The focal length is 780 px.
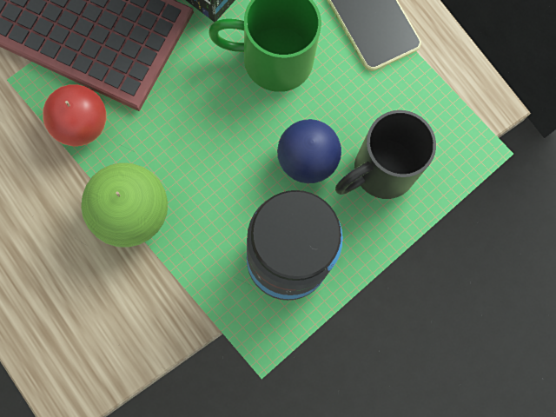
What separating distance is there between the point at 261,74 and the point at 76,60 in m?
0.20

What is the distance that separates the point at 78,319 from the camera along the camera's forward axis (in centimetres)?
79.7

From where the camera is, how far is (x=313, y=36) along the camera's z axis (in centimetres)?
83.1

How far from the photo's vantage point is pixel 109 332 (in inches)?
31.31

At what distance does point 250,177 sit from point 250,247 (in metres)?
0.16

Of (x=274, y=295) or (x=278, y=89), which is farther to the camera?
(x=278, y=89)

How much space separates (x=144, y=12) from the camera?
0.86 metres

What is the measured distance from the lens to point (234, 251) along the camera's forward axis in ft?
2.68

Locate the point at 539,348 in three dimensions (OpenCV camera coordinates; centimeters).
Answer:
(48.2, 25.8, 142.7)

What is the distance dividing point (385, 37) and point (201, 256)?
317mm

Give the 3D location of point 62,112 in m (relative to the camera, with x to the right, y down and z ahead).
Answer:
(-0.214, -0.095, 0.784)

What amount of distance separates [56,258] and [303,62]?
0.32m

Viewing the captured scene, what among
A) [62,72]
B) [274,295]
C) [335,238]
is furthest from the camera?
[62,72]

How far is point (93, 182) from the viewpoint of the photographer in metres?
0.76

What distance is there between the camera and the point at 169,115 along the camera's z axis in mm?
849

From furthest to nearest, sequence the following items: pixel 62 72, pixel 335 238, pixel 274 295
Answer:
1. pixel 62 72
2. pixel 274 295
3. pixel 335 238

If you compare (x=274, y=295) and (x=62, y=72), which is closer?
(x=274, y=295)

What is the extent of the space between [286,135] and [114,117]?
0.19 m

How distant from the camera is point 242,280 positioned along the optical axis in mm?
812

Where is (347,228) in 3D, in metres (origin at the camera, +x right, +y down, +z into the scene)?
(0.074, 0.022, 0.829)

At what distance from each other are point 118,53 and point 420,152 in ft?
1.11

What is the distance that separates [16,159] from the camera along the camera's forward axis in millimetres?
832
